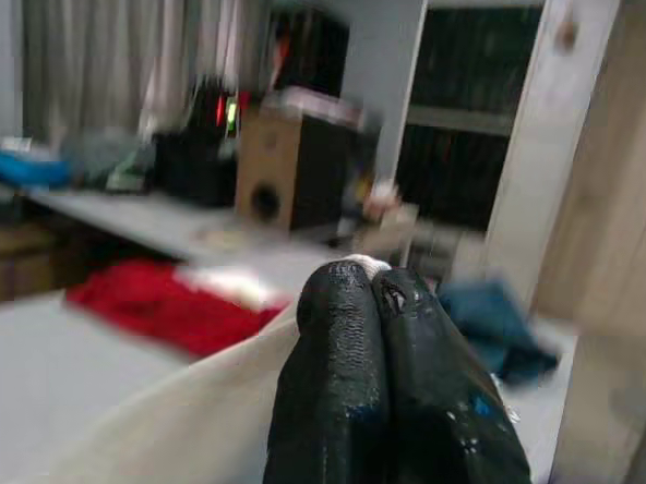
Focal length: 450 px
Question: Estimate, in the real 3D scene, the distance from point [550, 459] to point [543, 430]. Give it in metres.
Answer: approx. 0.058 meters

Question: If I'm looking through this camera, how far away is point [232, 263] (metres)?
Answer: approx. 0.953 meters

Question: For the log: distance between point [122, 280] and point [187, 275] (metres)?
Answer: approx. 0.133 meters

